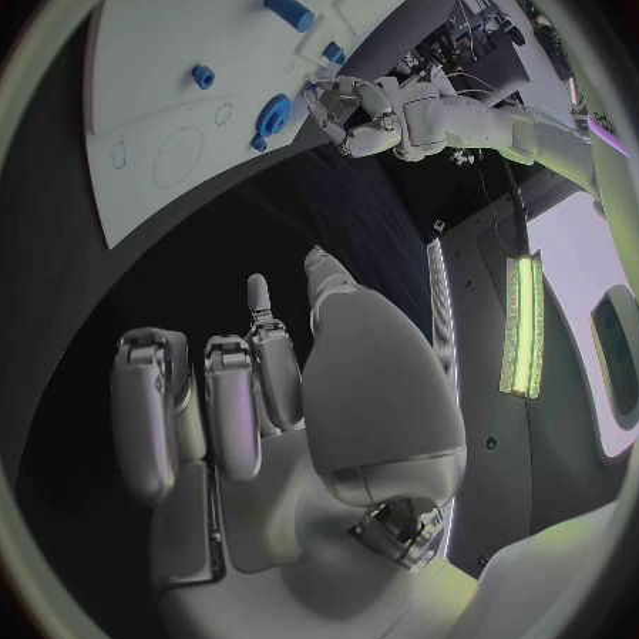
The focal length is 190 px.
**Question:** How far from the camera would you say pixel column 229, row 113 is?
**Answer:** 18.0 centimetres

**Question:** I'm wondering how far pixel column 205, row 150 is from pixel column 150, row 192.
**Answer:** 9.0 centimetres

**Question:** Say the depth of pixel column 182, row 184.
**Answer:** 20.3 centimetres

**Question:** I'd like the distance from the camera to pixel column 172, row 140.
**Answer:** 13.5 centimetres

**Question:** Work out how far pixel column 174, row 185 is from pixel column 188, row 158.
**Answer:** 3.6 centimetres

